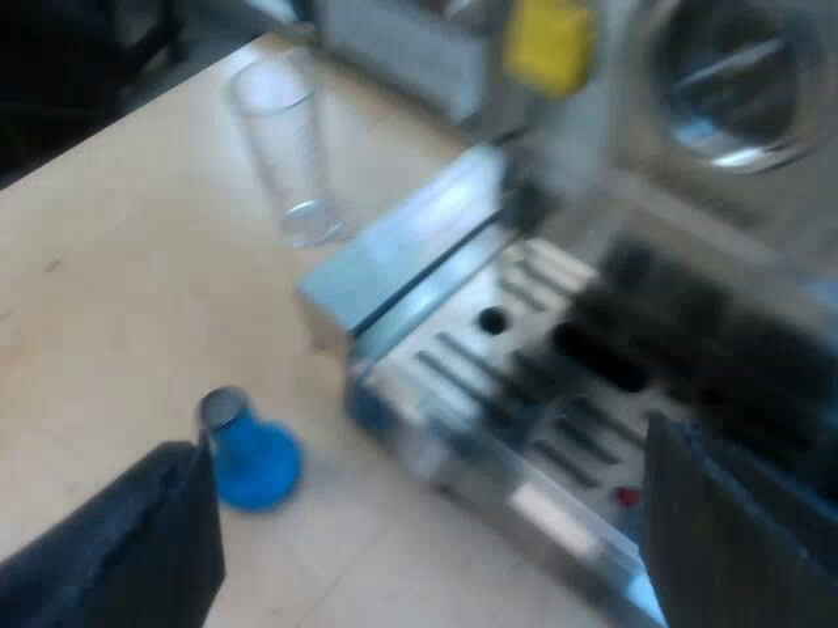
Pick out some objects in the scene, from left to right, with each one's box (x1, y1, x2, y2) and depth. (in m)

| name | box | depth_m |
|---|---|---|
| blue tamper | [199, 386, 302, 510] | 0.416 |
| clear drinking glass | [229, 48, 343, 246] | 0.491 |
| metal drip tray | [347, 241, 686, 625] | 0.392 |
| yellow sponge | [504, 0, 596, 97] | 0.330 |

